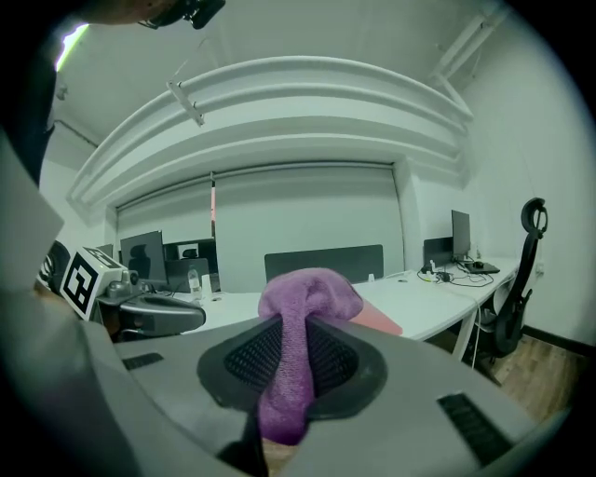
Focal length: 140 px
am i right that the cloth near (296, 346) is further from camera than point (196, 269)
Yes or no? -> no
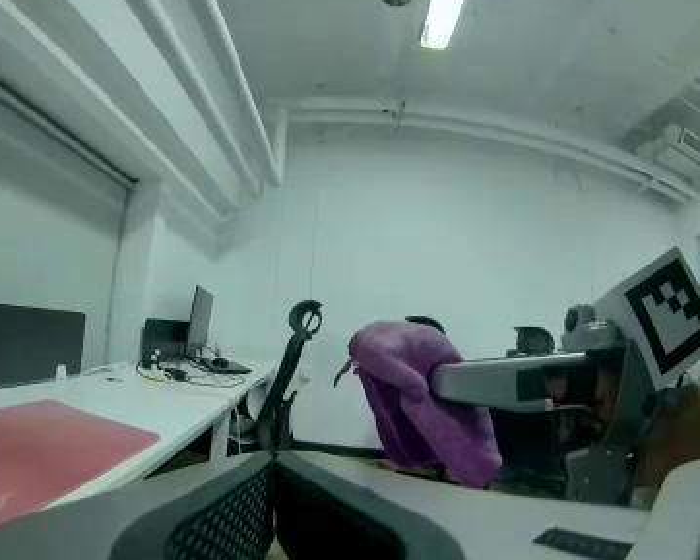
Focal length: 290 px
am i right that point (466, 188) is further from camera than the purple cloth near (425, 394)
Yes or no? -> yes
